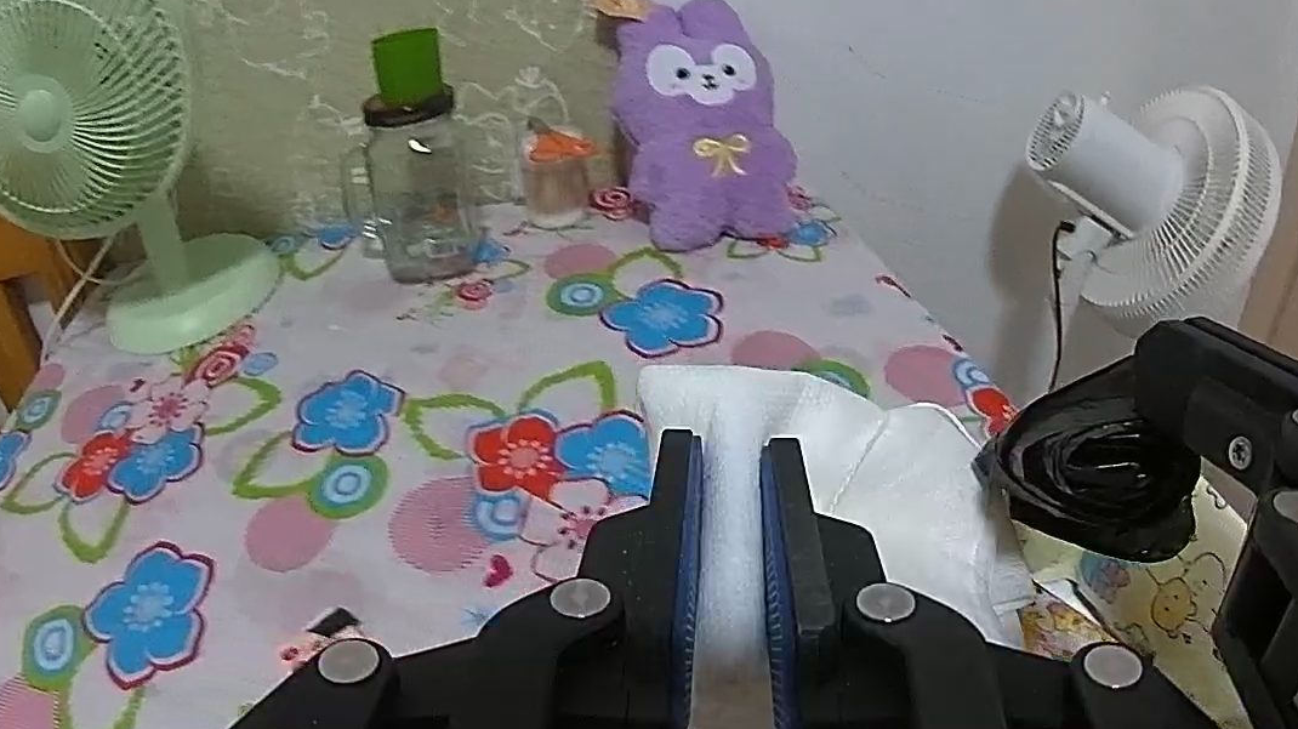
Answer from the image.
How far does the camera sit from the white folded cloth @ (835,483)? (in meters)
~0.133 m
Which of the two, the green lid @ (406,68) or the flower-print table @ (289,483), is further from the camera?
The green lid
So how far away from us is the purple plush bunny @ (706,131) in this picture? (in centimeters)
~58.0 cm
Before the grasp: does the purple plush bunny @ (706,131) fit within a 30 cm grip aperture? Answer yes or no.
Yes
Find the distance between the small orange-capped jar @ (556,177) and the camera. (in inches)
~23.8 in
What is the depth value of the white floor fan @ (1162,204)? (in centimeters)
~67.1 cm
